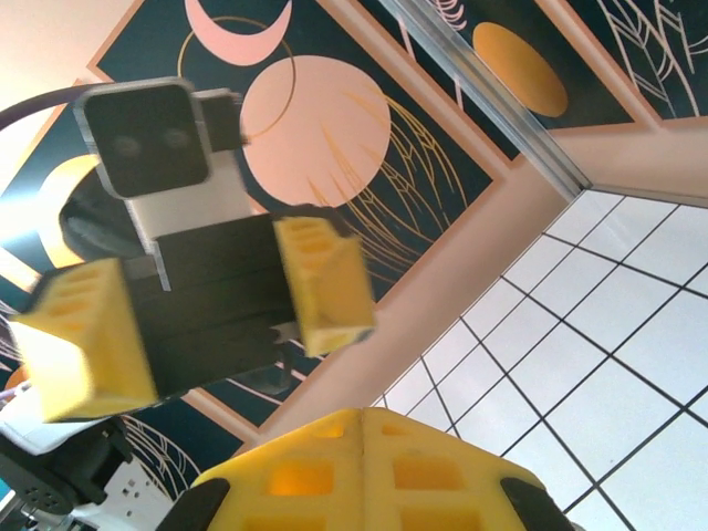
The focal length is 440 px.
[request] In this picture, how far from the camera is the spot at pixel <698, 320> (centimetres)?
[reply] approx. 41.5 centimetres
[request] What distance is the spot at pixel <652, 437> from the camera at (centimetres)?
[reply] approx. 37.6 centimetres
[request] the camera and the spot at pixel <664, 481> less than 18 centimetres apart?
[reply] no
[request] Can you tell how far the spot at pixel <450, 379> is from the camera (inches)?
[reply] approx. 26.3 inches
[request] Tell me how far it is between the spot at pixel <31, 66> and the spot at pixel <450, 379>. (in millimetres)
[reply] approx. 808 millimetres
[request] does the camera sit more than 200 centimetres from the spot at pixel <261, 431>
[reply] no
